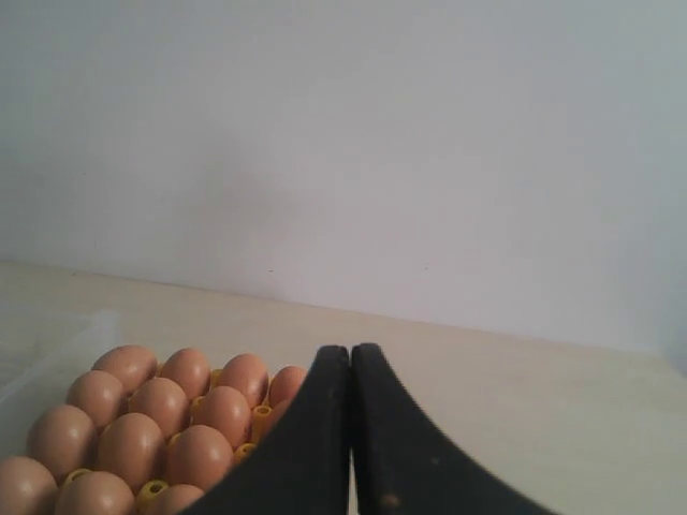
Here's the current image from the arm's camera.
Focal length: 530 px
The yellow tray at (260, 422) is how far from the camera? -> 41.0 cm
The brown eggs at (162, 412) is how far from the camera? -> 38.3 cm
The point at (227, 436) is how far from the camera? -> 38.0 cm
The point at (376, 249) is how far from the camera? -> 70.5 cm
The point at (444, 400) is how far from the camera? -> 55.8 cm
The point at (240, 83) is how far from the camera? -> 64.7 cm
